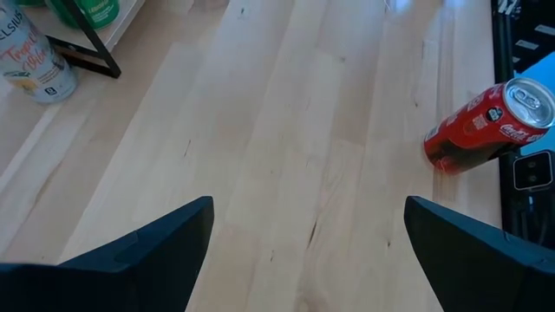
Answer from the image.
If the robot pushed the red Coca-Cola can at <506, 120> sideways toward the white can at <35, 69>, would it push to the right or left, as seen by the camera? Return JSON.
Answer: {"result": "left"}
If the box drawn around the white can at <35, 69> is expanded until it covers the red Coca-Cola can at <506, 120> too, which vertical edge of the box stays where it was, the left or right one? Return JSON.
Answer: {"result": "left"}
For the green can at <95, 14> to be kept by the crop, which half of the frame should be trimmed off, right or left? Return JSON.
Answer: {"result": "right"}
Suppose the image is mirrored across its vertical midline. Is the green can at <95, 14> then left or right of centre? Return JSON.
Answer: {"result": "right"}
